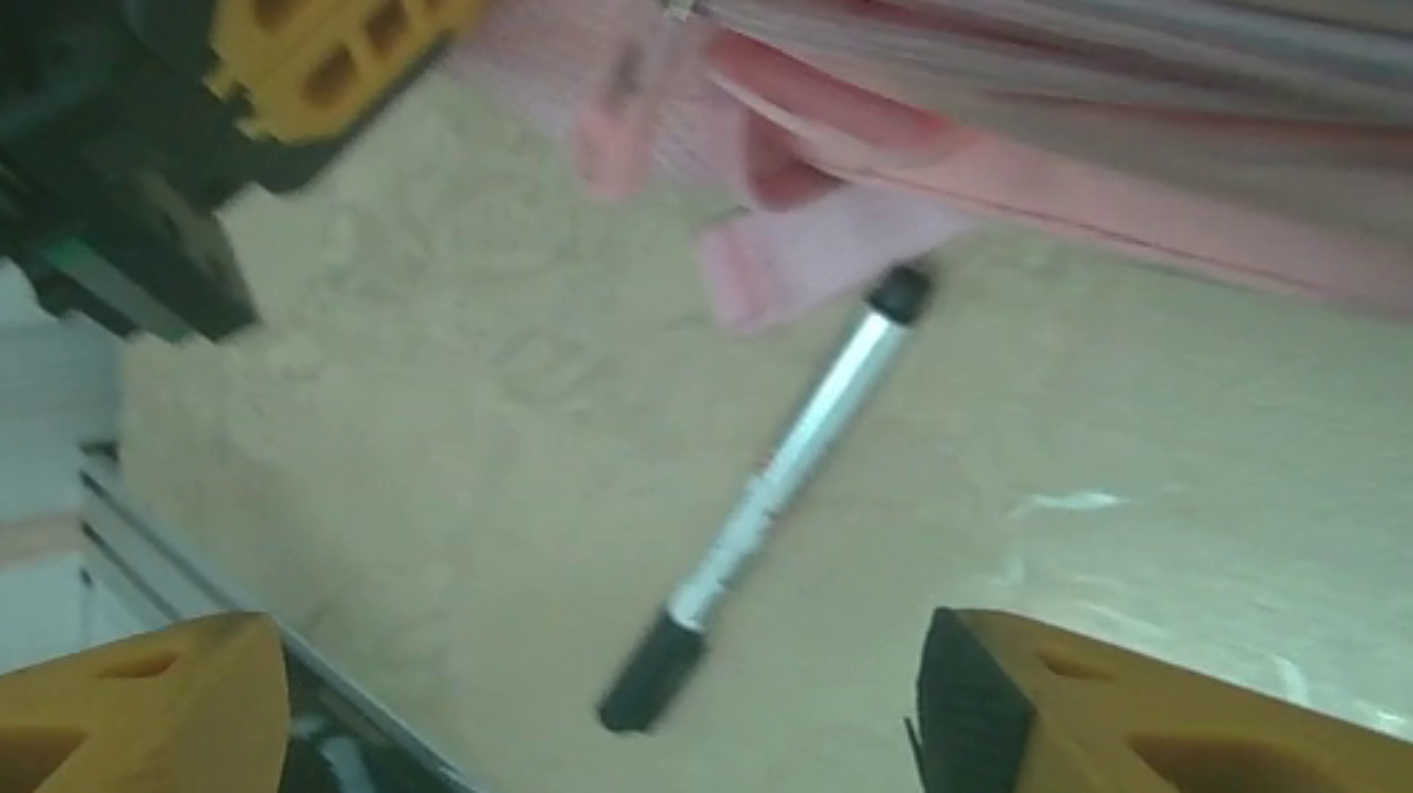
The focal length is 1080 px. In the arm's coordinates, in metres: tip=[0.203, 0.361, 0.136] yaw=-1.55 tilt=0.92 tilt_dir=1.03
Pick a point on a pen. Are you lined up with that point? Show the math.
Pen: pixel (766, 495)
Spot straight below the gripper: (1173, 466)
Error right in the picture ≈ -0.084 m
Error up in the picture ≈ -0.019 m
Picture right, in the arm's axes = (cos(yaw), sin(yaw)) = (cos(-1.55), sin(-1.55)) = (0.021, -1.000)
Picture up, in the arm's axes = (-sin(yaw), cos(yaw)) = (1.000, 0.021)
Move = error right * picture right + error up * picture up = -0.084 * (0.021, -1.000) + (-0.019) * (1.000, 0.021) = (-0.021, 0.084) m
New position = tip + move = (0.203, 0.361) + (-0.021, 0.084) = (0.182, 0.445) m
Distance to move = sqrt((-0.021)^2 + 0.084^2) = 0.087 m
Lined up (within 0.02 m)? 0.087 >= 0.02, so no
